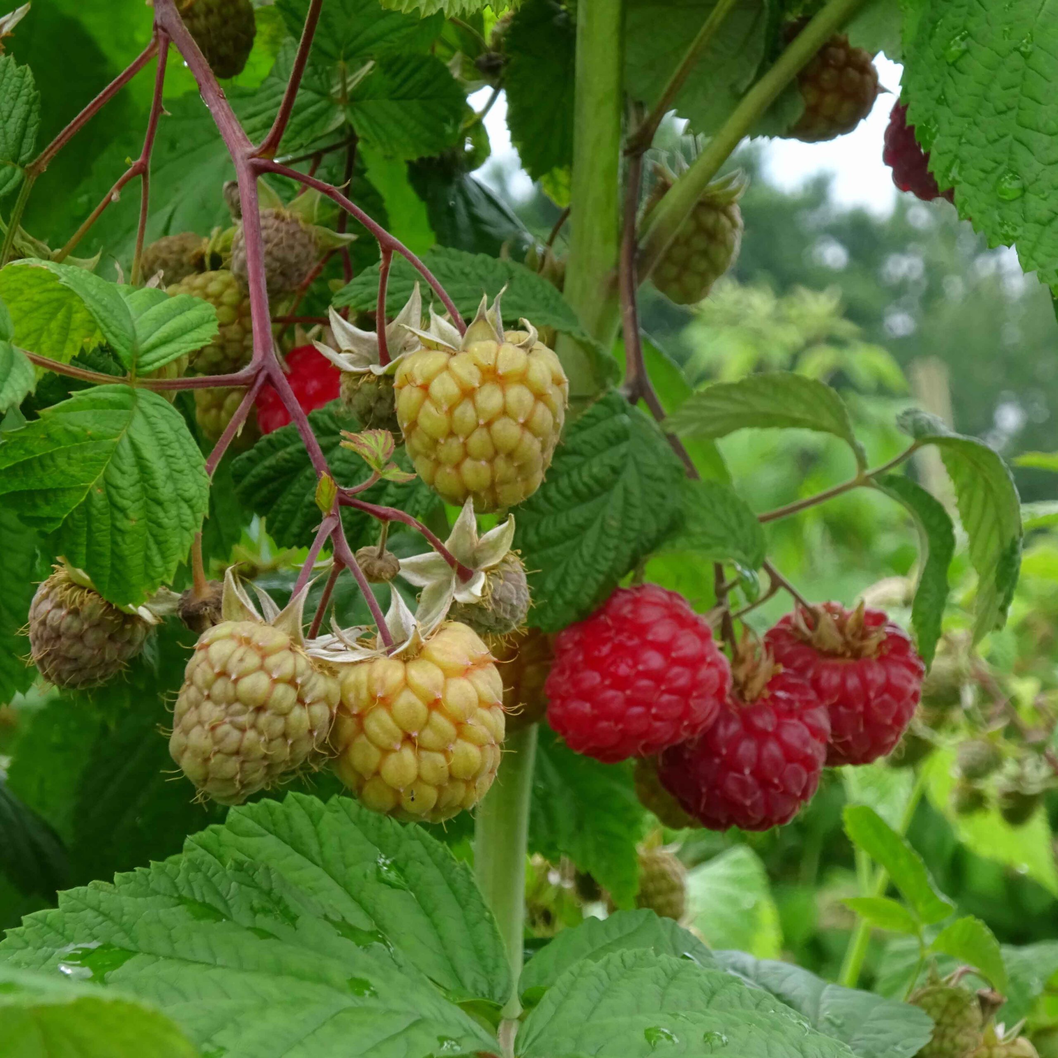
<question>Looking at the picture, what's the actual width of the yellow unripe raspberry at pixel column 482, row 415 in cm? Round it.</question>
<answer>2 cm</answer>
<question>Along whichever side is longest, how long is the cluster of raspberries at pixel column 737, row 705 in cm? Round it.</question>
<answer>5 cm</answer>
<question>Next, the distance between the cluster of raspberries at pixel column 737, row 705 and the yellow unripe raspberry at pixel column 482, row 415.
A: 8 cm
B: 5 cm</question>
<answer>A</answer>
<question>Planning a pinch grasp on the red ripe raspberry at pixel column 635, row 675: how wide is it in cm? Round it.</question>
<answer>2 cm</answer>
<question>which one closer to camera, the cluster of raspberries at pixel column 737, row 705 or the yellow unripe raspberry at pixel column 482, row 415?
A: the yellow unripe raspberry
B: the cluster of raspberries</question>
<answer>A</answer>
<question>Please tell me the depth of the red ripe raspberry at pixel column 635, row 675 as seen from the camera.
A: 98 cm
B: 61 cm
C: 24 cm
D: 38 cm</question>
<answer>C</answer>
